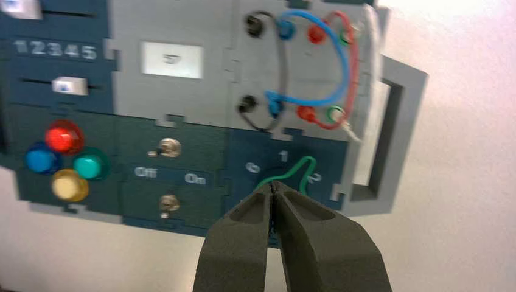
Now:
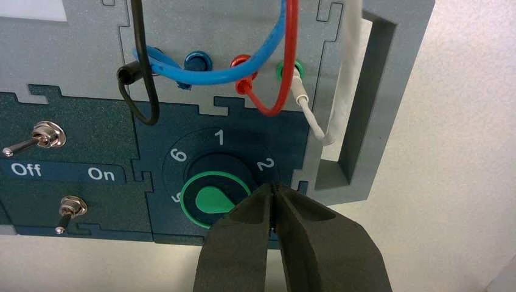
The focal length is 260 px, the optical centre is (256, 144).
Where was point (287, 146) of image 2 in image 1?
[330, 165]
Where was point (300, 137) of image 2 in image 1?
[340, 159]
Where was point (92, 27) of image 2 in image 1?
[215, 82]
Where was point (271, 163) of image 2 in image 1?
[317, 177]
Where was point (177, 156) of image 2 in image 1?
[252, 168]
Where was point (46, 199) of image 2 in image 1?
[151, 196]
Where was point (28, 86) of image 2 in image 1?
[165, 115]
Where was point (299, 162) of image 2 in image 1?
[338, 177]
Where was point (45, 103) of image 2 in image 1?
[172, 127]
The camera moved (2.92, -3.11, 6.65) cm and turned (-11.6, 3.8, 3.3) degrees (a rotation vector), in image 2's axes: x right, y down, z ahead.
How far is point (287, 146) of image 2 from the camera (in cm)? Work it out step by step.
In image 1: (330, 165)
Lens distortion: small
Corrected for the turn = (330, 165) rotated by (11.6, -3.8, -3.3) degrees = (312, 108)
Shift in y = 108 - 146 = -38 px
Pixels from centre = 108 - 144 = -36 px
Depth = (focal length * move down - pixels from centre * move ahead) / shift = (260 * (-3.11) - (-36) * 6.65) / (-38) = (-808.6 - (-239.4)) / (-38) = -569.2 / (-38) = 15.0 cm
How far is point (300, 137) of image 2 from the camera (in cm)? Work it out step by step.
In image 1: (340, 159)
Lens distortion: small
Corrected for the turn = (340, 159) rotated by (11.6, -3.8, -3.3) degrees = (321, 102)
Shift in y = 102 - 137 = -35 px
Pixels from centre = 102 - 144 = -42 px
Depth = (focal length * move down - pixels from centre * move ahead) / shift = (260 * (-3.11) - (-42) * 6.65) / (-35) = (-808.6 - (-279.3)) / (-35) = -529.3 / (-35) = 15.1 cm
